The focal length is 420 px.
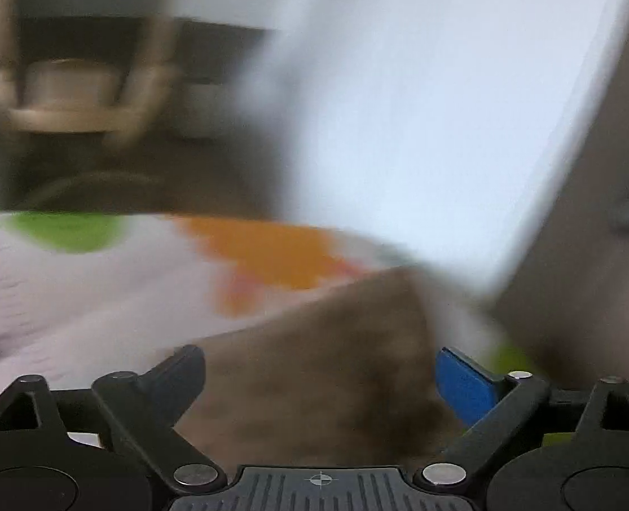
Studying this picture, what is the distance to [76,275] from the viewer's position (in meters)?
0.329

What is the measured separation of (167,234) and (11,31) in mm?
799

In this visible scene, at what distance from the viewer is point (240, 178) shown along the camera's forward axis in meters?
1.677

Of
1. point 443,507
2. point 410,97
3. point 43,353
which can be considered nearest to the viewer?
point 443,507

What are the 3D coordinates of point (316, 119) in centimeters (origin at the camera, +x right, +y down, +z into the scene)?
(0.6, -40.1, 119.3)

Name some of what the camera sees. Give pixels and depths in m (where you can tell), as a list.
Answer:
- brown dotted corduroy garment [319,386]
- white cabinet [431,75]: 0.790 m
- white play mat [8,301]: 0.284 m

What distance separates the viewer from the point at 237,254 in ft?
1.369

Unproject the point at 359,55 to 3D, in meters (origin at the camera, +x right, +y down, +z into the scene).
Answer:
(0.116, -0.515, 0.992)

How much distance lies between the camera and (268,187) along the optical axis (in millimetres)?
1530

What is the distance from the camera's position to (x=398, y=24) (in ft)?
2.788

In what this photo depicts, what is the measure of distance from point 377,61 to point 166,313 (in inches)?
32.95

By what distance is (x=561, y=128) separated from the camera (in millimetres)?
562

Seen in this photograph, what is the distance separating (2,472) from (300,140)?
130.9 centimetres

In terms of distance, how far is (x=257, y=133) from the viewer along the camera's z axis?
1.576 m

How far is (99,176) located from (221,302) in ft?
3.645

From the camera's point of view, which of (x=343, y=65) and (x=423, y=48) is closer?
(x=423, y=48)

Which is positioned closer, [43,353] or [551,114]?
[43,353]

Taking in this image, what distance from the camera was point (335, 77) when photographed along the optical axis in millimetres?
1090
